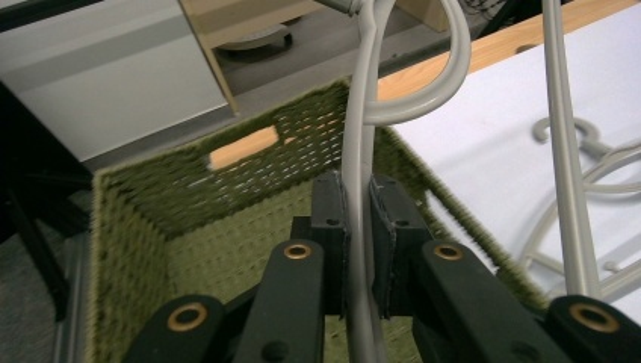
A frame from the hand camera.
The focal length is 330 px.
How far off is the spot at [115, 88] from whoever took this picture? Reply in plain English.
Around 1228mm.
What's the depth to the spot at [387, 93]? Reply in plain English.
About 524mm from the camera.
Give me the range from the camera to the spot at [532, 204]. Reply in plain English.
That's 343mm.
